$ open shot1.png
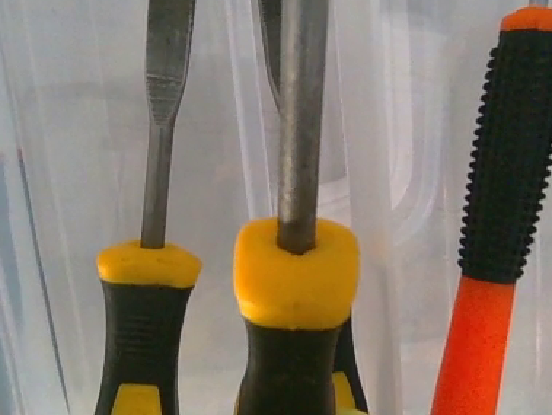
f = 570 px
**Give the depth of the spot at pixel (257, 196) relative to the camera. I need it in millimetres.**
213 mm.

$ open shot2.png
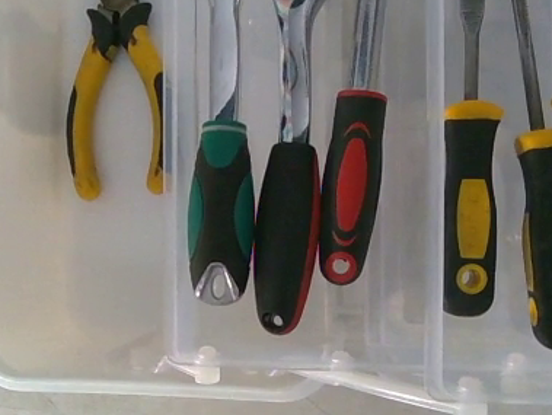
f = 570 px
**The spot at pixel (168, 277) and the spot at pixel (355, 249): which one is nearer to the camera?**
The spot at pixel (355, 249).

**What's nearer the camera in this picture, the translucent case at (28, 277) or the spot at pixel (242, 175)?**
The spot at pixel (242, 175).

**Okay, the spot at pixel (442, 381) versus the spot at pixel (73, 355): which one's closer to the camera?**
The spot at pixel (442, 381).

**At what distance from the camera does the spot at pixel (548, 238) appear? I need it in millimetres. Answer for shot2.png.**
158 mm.

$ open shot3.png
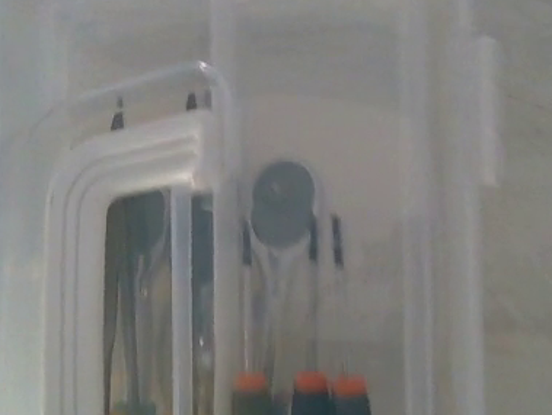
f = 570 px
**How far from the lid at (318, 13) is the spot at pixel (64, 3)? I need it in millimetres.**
142 mm.

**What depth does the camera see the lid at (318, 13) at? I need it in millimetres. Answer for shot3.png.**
279 mm.

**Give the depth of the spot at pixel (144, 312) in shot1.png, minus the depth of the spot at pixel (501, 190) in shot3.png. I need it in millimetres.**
-148 mm.

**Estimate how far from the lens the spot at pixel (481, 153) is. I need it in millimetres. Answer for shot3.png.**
252 mm.

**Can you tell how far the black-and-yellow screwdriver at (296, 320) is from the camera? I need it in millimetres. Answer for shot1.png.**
70 mm.

